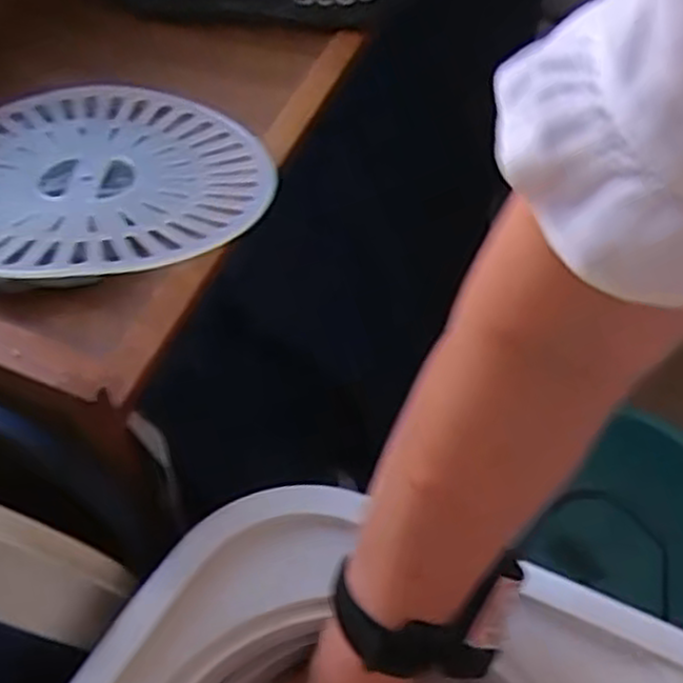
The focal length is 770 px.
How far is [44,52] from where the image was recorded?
61.7 centimetres

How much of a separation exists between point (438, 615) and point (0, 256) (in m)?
0.295

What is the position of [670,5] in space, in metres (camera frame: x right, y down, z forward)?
(0.079, -0.079, 0.197)

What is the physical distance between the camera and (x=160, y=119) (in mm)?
560

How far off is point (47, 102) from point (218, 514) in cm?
31.3

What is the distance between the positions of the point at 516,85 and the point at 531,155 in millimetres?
26

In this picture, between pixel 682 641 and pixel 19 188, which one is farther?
pixel 19 188

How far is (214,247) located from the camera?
0.434m

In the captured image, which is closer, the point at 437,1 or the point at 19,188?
the point at 19,188

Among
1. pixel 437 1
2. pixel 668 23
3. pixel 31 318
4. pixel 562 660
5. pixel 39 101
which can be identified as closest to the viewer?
pixel 668 23

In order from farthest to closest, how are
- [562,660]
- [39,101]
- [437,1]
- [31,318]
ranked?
[437,1] > [39,101] > [31,318] > [562,660]

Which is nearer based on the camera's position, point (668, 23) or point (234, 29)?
point (668, 23)

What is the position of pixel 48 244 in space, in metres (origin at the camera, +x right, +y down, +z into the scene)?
(-0.159, -0.051, 0.434)

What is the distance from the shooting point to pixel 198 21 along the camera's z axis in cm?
62.5

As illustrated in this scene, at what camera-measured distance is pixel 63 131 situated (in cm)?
54.1

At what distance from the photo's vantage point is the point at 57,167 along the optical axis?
50.3 cm

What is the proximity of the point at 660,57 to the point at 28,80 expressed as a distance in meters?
0.538

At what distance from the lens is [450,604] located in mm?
345

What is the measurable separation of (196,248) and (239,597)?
19.5 cm

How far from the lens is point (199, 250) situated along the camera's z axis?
0.431 m

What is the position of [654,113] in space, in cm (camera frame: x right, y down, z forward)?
(7.8, -5.6, 20.2)

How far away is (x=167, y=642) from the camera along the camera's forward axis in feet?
1.323

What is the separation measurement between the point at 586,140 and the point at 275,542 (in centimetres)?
29.5
